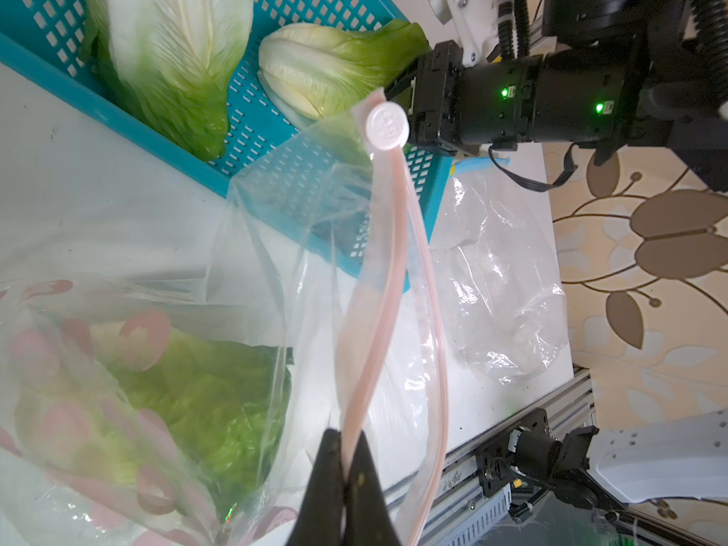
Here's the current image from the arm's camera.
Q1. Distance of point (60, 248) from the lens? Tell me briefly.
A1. The distance between the lens and point (60, 248) is 0.227 metres.

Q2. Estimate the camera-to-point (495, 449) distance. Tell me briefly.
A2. Point (495, 449) sits 0.495 metres from the camera.

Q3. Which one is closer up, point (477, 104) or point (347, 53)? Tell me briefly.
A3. Of point (347, 53) and point (477, 104), the one nearer the lens is point (477, 104).

